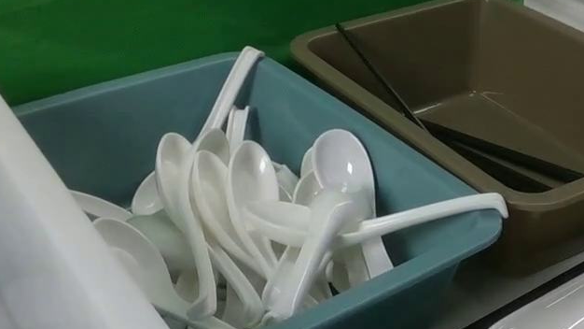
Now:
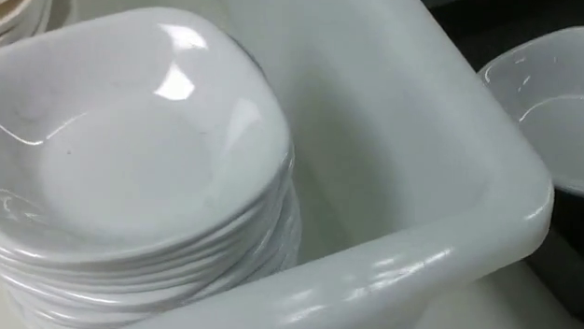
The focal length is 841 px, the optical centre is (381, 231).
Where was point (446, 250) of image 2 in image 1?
out of view
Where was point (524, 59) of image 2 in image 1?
out of view
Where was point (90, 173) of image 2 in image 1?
out of view
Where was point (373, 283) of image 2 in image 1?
out of view
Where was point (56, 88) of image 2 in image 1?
out of view
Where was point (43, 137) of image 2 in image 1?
out of view
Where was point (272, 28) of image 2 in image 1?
out of view
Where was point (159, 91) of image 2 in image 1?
out of view
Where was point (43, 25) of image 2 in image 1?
out of view
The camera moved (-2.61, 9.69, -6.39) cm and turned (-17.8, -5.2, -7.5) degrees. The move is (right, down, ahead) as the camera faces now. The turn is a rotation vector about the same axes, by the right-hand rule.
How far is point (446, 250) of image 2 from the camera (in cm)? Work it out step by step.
Same point in image 1: out of view, so can't triangulate
Depth ≈ 27.9 cm
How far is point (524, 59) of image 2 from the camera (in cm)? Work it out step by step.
Same point in image 1: out of view, so can't triangulate
Depth ≈ 52.0 cm
